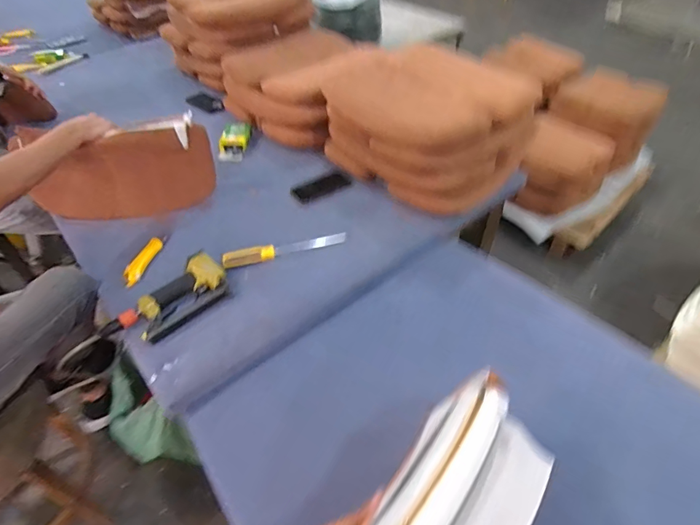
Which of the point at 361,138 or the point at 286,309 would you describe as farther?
the point at 361,138

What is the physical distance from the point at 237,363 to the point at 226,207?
43.8 cm

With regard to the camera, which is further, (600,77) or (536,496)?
(600,77)

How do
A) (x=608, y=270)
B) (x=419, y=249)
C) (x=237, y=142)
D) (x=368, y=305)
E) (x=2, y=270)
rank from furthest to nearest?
(x=608, y=270) > (x=2, y=270) > (x=237, y=142) > (x=419, y=249) > (x=368, y=305)

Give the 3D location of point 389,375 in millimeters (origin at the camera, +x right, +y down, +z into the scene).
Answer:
(79, 229, 873)

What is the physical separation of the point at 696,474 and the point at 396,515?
0.528 m

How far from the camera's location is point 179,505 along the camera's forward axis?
1362mm

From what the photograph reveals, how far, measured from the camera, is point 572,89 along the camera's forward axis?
230.1 cm

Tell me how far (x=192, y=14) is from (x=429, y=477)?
4.963 feet

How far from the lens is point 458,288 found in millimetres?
942

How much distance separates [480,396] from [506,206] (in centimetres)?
153.1

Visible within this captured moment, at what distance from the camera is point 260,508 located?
0.739 metres

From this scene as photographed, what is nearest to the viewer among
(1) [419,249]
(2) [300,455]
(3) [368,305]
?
(2) [300,455]

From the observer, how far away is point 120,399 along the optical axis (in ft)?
3.337

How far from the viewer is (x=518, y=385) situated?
0.852 metres

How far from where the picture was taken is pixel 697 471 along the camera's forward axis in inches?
26.26

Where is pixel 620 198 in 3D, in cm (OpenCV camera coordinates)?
(134.1, -31.6, 213.4)

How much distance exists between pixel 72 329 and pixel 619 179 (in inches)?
93.16

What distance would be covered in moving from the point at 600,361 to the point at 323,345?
53.3 centimetres

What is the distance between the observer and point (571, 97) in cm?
230.0

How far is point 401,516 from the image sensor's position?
18.26 inches

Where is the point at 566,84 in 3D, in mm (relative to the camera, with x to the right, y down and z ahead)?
(1167, -961, 2321)

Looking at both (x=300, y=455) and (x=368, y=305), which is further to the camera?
(x=368, y=305)
